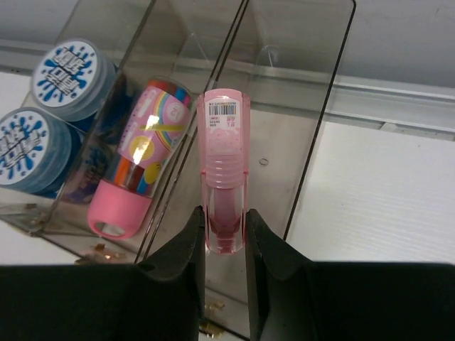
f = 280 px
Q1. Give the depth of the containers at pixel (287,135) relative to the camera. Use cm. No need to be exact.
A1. Maybe 24 centimetres.

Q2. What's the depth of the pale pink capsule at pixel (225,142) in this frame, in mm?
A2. Around 138 millimetres.

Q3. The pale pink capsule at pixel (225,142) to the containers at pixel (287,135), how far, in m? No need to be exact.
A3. Just about 0.11 metres.

